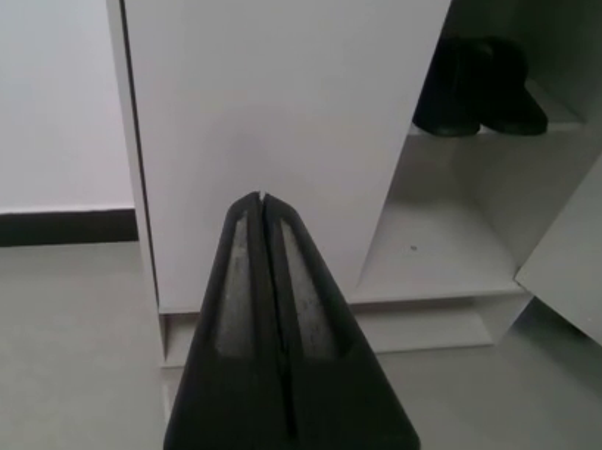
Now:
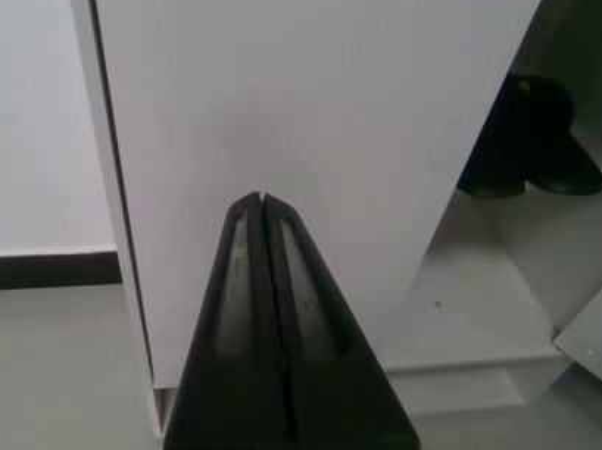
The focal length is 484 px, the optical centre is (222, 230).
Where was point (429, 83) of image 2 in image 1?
[385, 21]
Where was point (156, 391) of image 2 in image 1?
[161, 317]
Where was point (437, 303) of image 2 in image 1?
[413, 246]
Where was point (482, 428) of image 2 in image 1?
[454, 361]
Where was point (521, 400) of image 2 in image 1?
[489, 338]
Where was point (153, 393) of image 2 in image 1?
[158, 319]
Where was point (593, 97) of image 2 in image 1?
[545, 58]
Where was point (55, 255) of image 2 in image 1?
[69, 211]
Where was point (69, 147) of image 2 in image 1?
[85, 108]
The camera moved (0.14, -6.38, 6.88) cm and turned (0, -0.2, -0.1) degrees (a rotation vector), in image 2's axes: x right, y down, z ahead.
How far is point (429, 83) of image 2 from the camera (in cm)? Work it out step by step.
Same point in image 1: (385, 21)
Lens distortion: small
Without the rotation = (385, 21) rotated by (0, 0.2, 0.1) degrees = (387, 21)
Disparity in y = 21 - 83 = -62 px
Pixels from centre = 21 - 230 = -209 px
Depth = (focal length × move down - pixels from centre × move ahead) / disparity = (484 × (-6.38) - (-209) × 6.88) / (-62) = (-3087.92 - (-1437.92)) / (-62) = -1650 / (-62) = 26.6 cm
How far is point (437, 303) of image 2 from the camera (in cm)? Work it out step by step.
Same point in image 1: (413, 246)
Lens distortion: small
Without the rotation = (413, 246) rotated by (0, 0.2, 0.1) degrees = (415, 246)
Disparity in y = 246 - 303 = -57 px
Pixels from centre = 246 - 230 = 16 px
Depth = (focal length × move down - pixels from centre × move ahead) / disparity = (484 × (-6.38) - 16 × 6.88) / (-57) = (-3087.92 - 110.08) / (-57) = -3198 / (-57) = 56.1 cm
